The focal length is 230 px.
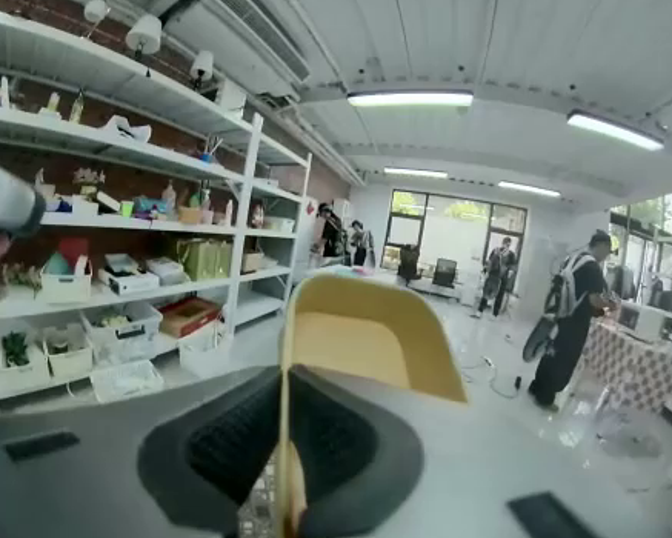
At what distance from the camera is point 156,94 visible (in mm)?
973

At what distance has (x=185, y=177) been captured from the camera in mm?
1749

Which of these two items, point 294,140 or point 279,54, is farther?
point 294,140

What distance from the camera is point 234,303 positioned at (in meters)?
1.919

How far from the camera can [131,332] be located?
3.133ft

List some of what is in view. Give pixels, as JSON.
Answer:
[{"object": "container", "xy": [360, 332]}]

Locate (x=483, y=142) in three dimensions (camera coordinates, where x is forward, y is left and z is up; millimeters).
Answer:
(3358, -2521, 1994)

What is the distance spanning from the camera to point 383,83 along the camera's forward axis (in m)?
2.311

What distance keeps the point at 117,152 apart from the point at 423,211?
6186mm

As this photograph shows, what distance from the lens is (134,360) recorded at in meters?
1.054

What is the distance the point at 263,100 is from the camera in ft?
7.852

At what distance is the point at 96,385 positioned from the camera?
77.5 cm

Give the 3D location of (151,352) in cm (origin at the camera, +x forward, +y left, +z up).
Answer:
(113.5, 112.2, -56.1)

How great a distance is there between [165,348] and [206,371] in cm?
34.5

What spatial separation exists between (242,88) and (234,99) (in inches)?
37.80

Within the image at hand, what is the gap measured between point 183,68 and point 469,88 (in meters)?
2.955

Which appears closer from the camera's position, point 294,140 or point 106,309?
point 106,309
